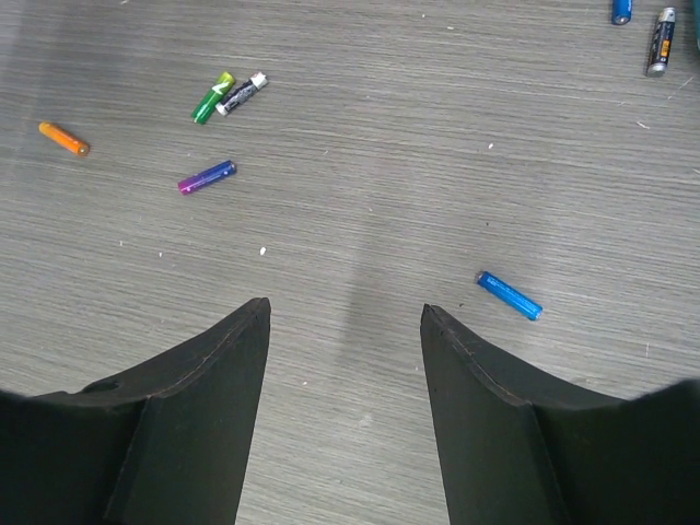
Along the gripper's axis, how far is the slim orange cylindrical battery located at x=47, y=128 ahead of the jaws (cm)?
21.2 cm
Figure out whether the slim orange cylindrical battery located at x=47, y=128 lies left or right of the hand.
left
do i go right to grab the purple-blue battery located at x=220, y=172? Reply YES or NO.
NO
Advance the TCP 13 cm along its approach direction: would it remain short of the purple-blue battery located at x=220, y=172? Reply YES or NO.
YES
